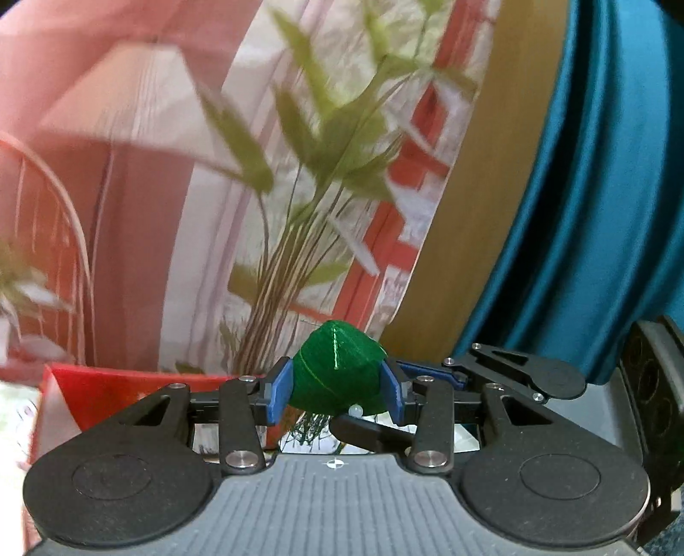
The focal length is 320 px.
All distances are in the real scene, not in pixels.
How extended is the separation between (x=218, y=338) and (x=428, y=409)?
44.1cm

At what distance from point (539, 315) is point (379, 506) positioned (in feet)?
2.053

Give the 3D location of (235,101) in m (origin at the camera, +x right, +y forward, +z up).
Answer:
(-0.118, 0.316, 0.219)

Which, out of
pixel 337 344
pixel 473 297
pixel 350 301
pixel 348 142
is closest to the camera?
pixel 337 344

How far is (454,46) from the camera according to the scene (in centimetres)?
38.9

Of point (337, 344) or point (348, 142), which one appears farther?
point (348, 142)

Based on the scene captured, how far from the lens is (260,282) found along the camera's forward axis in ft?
1.517

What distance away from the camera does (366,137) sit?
41.4cm

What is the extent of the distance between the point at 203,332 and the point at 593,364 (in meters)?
0.626

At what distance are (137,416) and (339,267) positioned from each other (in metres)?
0.443

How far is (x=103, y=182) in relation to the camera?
279 mm

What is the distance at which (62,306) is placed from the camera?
1.004ft

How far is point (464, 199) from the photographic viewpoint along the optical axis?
0.545 metres

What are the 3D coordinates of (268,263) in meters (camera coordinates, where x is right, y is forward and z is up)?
(-0.097, 0.452, 0.036)

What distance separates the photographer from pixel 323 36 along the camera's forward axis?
0.316 meters

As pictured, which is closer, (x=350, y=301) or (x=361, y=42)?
(x=361, y=42)

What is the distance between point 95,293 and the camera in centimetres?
32.7

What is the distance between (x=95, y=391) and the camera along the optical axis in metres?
0.210

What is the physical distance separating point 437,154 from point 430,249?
0.561 feet

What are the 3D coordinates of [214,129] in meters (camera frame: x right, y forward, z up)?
(-0.142, 0.321, 0.185)

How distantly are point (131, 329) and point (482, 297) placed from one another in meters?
0.701

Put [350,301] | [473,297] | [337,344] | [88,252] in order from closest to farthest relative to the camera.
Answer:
[337,344], [88,252], [350,301], [473,297]

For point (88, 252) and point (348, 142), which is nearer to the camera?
point (88, 252)
